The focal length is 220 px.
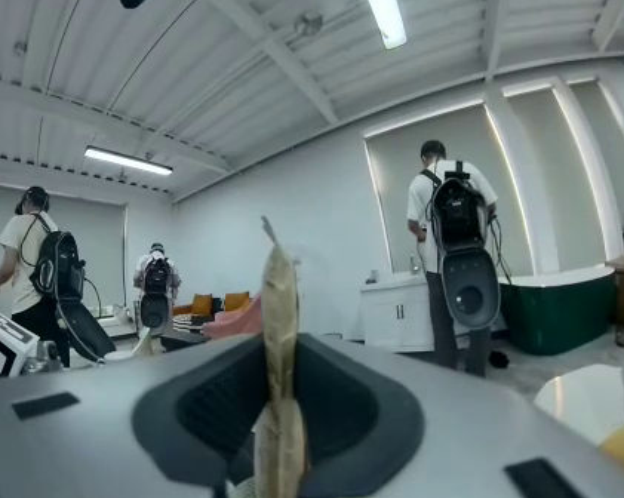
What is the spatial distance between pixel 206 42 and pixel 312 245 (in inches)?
97.43

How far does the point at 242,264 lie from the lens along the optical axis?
3411 millimetres

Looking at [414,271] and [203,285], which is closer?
[414,271]

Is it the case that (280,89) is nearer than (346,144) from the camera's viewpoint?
Yes

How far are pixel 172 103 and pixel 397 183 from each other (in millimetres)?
2722

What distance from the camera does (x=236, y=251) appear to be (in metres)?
3.467

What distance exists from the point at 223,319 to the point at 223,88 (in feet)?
8.232

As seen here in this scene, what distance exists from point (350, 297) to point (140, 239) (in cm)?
395.3

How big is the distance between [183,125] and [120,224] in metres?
2.572

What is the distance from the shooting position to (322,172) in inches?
112.08

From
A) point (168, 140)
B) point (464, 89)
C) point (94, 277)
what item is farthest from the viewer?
point (94, 277)

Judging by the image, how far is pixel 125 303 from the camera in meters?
3.359

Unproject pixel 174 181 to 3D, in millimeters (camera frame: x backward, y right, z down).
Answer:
(-3724, -2668, -1274)

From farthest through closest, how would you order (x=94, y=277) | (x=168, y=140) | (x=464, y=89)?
(x=94, y=277) → (x=168, y=140) → (x=464, y=89)

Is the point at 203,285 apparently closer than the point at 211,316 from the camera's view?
No

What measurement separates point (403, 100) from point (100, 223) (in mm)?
5147

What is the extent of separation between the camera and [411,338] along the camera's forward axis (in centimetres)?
189.5

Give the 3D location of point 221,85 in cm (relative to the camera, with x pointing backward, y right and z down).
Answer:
(-178.2, -88.9, -164.2)

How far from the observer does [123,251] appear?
3.392 metres

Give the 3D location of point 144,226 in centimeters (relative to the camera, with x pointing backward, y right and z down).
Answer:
(-370.4, -329.7, -38.9)

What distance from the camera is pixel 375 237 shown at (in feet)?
8.484

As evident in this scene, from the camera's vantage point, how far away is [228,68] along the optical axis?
1486 millimetres

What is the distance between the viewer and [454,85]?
6.816 ft
